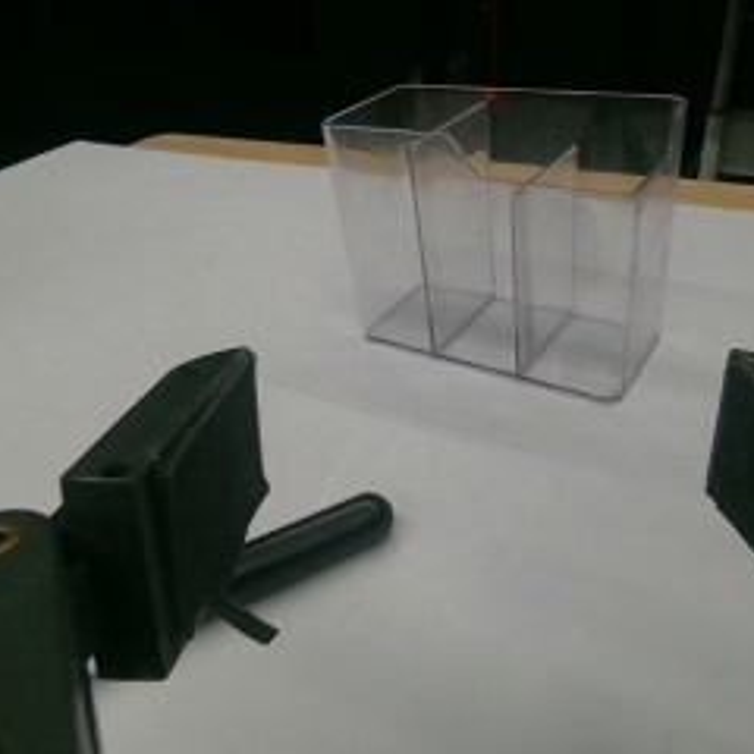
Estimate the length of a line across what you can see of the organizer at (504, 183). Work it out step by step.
Real size ~ 11.7 cm
Opposite edges: (493, 370), (505, 88)
Apparent size = sqrt((505 - 493)**2 + (370 - 88)**2) = 282 px
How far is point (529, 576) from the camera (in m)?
0.208
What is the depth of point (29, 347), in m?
0.353
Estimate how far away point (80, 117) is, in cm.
101.6
